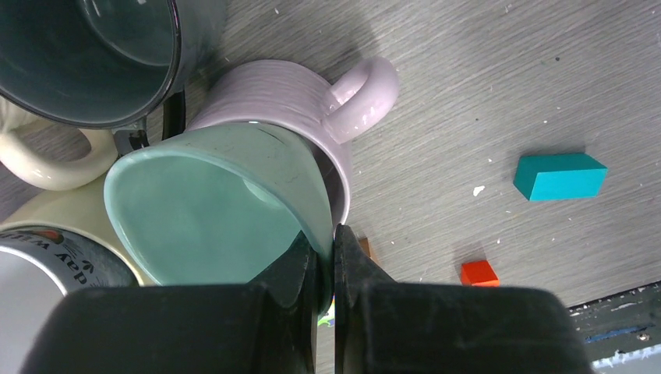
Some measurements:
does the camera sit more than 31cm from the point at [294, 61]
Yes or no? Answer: No
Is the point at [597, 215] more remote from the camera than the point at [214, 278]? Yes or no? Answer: Yes
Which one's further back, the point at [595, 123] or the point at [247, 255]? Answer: The point at [595, 123]
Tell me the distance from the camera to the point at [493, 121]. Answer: 23.7cm
